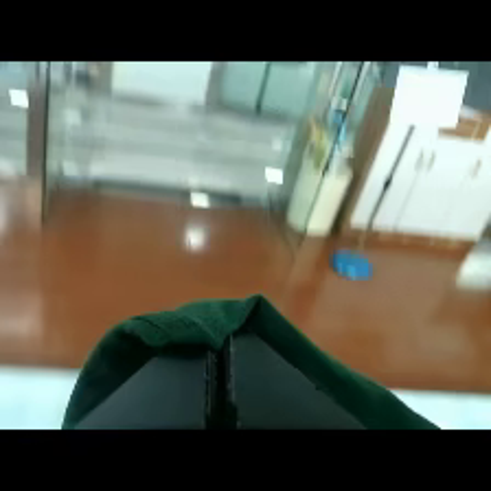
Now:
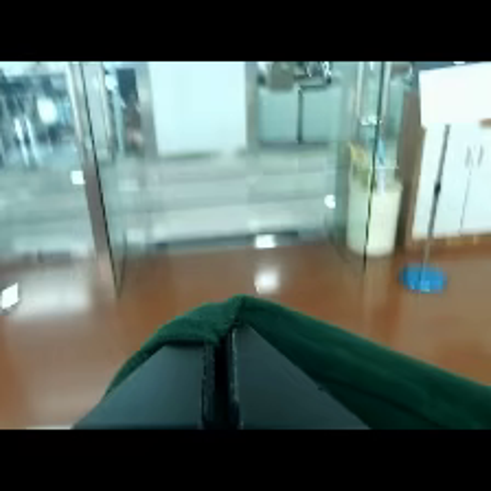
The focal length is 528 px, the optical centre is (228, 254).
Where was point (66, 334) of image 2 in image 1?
out of view
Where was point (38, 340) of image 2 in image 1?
out of view
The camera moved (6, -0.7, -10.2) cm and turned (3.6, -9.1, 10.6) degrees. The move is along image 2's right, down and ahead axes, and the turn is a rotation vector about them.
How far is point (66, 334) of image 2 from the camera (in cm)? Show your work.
Same point in image 1: out of view, so can't triangulate
Depth ≈ 122.4 cm
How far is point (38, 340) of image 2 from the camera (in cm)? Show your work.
Same point in image 1: out of view, so can't triangulate
Depth ≈ 120.7 cm
